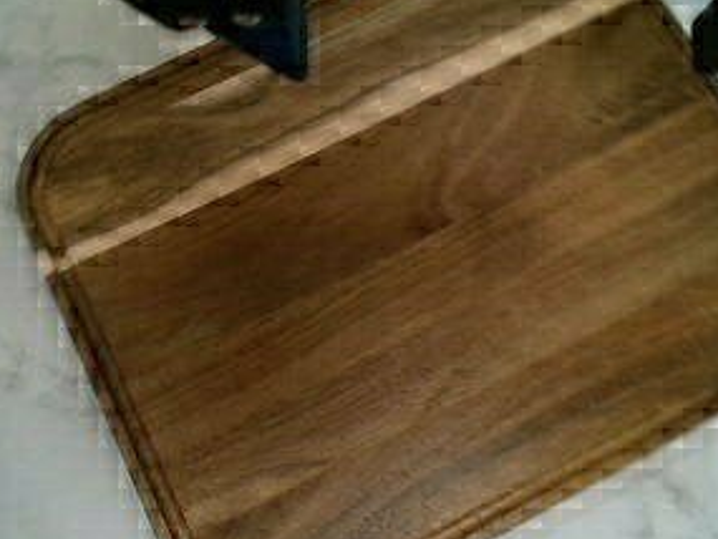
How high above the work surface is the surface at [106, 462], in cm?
It's 0.0 cm up.
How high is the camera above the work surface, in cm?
It's 41.7 cm up.
